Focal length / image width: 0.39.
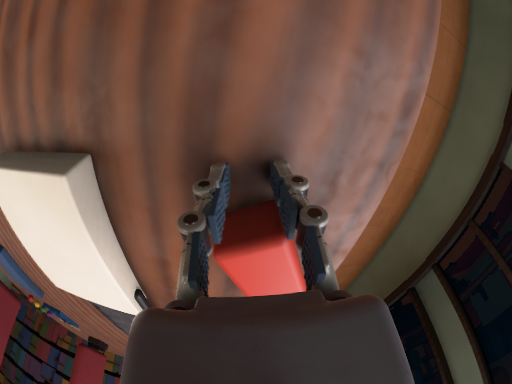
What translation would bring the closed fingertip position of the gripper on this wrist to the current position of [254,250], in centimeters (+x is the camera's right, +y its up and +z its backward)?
(0.3, -4.4, 0.7)

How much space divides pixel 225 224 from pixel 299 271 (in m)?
0.073

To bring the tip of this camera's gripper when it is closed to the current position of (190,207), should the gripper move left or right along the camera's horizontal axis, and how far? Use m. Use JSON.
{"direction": "left", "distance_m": 0.054}

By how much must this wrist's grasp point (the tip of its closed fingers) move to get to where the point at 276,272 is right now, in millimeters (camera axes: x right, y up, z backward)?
(20, -67, -10)

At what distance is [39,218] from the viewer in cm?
12.0

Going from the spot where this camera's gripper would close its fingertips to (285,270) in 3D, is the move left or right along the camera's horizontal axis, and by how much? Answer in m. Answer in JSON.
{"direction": "right", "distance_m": 0.027}

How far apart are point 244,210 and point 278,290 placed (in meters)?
0.081

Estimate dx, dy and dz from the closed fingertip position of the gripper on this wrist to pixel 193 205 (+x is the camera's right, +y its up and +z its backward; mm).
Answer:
(-51, -15, -30)

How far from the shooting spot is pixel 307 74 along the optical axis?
4.50 inches

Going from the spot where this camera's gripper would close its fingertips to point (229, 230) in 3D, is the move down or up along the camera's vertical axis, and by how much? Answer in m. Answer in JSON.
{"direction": "down", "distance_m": 0.033}

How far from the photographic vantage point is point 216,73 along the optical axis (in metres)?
0.111

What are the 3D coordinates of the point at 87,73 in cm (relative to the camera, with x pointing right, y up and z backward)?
(-12.7, 9.0, -9.5)

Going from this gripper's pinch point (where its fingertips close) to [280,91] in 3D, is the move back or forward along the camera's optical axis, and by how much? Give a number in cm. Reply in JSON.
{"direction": "back", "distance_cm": 1.9}

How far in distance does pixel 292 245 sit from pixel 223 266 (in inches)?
2.10

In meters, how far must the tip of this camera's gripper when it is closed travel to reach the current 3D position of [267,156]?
0.027

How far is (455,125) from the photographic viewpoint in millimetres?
797

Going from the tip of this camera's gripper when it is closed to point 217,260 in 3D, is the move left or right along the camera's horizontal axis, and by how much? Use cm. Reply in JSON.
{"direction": "left", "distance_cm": 2.4}

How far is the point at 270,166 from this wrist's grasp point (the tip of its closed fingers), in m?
0.024

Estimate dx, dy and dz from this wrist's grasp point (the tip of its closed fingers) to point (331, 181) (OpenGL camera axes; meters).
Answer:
(0.068, 0.005, -0.024)

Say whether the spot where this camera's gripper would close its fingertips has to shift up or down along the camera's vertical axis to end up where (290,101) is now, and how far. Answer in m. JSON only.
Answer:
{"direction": "up", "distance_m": 0.057}
